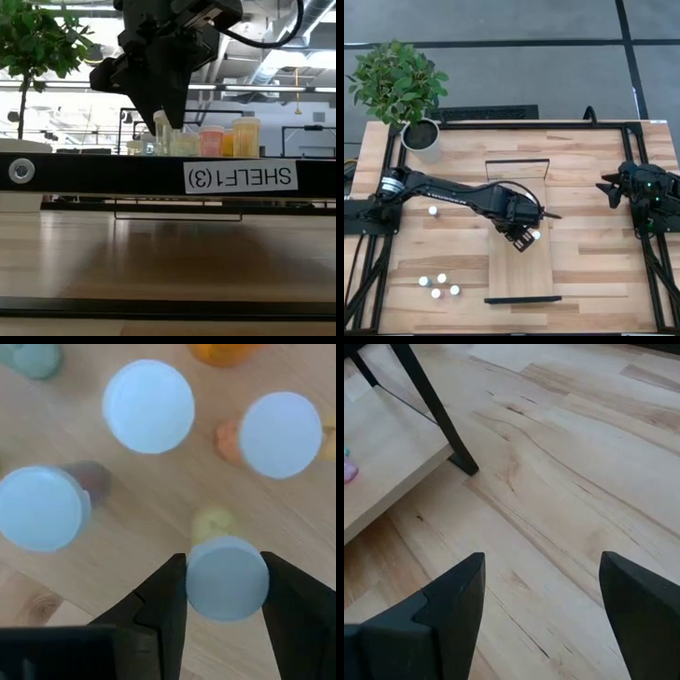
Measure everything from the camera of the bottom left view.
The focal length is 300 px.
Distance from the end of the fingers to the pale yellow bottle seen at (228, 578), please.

2.0 cm

